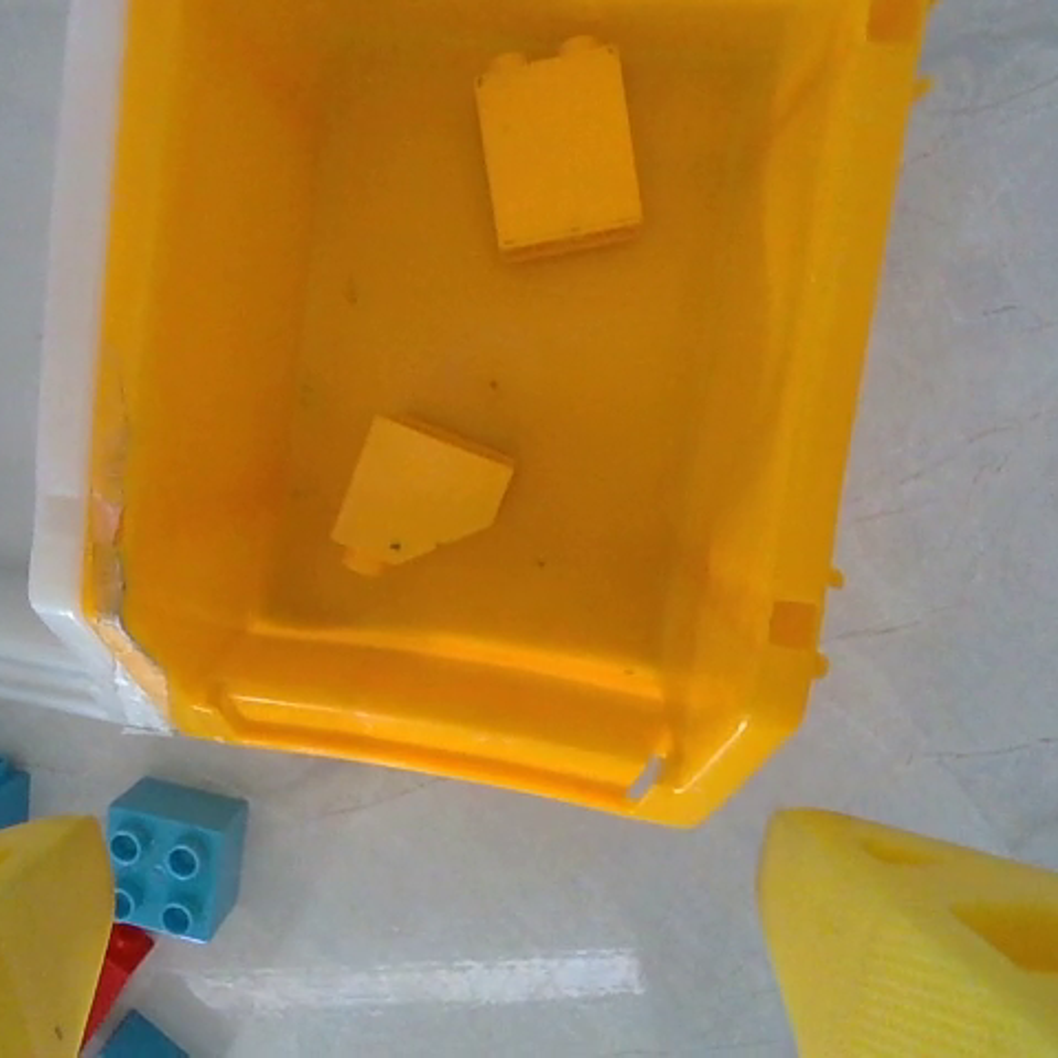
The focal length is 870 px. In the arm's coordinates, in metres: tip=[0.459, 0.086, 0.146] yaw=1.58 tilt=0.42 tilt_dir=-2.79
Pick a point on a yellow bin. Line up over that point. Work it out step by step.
Yellow bin: pixel (448, 688)
Going straight down, the gripper lands at: (503, 638)
Gap right in the picture ≈ -0.011 m
Gap up in the picture ≈ -0.007 m
Picture right, in the arm's axes = (cos(yaw), sin(yaw)) = (cos(1.58), sin(1.58)) = (-0.009, 1.000)
Picture up, in the arm's axes = (-sin(yaw), cos(yaw)) = (-1.000, -0.009)
Move = gap right × picture right + gap up × picture up = -0.011 × (-0.009, 1.000) + (-0.007) × (-1.000, -0.009) = (0.007, -0.011) m
Goal = tip + move = (0.459, 0.086) + (0.007, -0.011) = (0.466, 0.075) m
Length of the move = √(0.007² + (-0.011)²) = 0.013 m
Lined up before the move (within 0.02 m)? 0.013 < 0.02, so yes
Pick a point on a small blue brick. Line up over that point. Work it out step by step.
Small blue brick: pixel (175, 856)
Going straight down, the gripper lands at: (503, 638)
Gap right in the picture ≈ -0.084 m
Gap up in the picture ≈ -0.055 m
Picture right, in the arm's axes = (cos(yaw), sin(yaw)) = (cos(1.58), sin(1.58)) = (-0.009, 1.000)
Picture up, in the arm's axes = (-sin(yaw), cos(yaw)) = (-1.000, -0.009)
Move = gap right × picture right + gap up × picture up = -0.084 × (-0.009, 1.000) + (-0.055) × (-1.000, -0.009) = (0.056, -0.084) m
Goal = tip + move = (0.459, 0.086) + (0.056, -0.084) = (0.515, 0.002) m
Length of the move = √(0.056² + (-0.084)²) = 0.101 m
Lined up before the move (within 0.02 m)? 0.101 ≥ 0.02, so no
